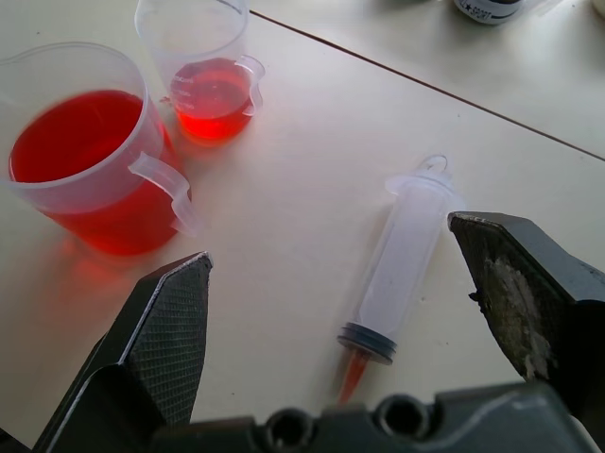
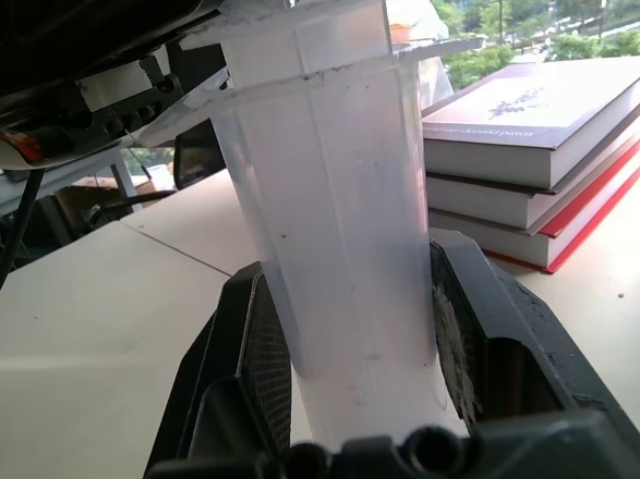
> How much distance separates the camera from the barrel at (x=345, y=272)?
About 3.1 inches.
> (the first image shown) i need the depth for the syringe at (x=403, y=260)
It's about 9.2 inches away.
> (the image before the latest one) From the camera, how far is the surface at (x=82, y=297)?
Around 8.9 inches.
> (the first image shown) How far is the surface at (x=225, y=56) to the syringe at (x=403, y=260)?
They're about 6.7 inches apart.
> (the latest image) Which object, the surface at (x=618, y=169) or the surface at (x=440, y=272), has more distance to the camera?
The surface at (x=618, y=169) lies farther out.
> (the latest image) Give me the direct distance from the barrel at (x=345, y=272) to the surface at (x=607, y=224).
The distance is about 15.3 inches.
